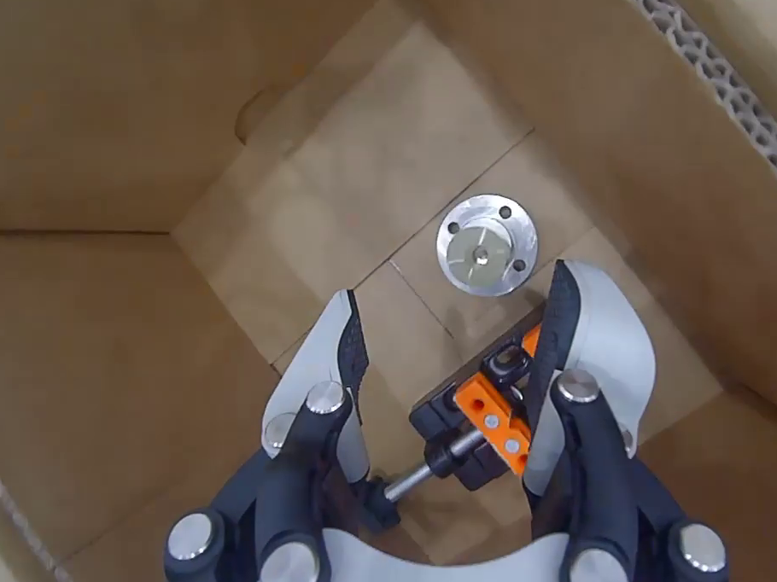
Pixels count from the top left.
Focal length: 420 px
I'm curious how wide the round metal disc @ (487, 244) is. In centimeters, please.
approximately 5.5 centimeters

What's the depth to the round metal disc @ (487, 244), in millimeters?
approximately 226 millimeters

